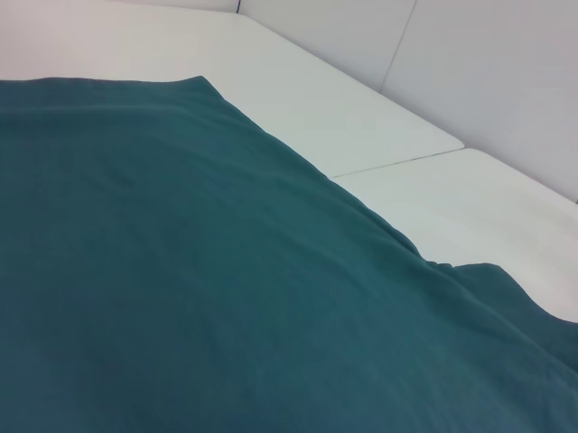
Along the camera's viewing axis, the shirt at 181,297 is 38.7 cm out.
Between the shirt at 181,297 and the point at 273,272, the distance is 8.4 cm.
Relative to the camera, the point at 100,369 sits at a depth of 32.0 cm.
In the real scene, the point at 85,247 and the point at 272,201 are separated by 19.1 cm, point to point.
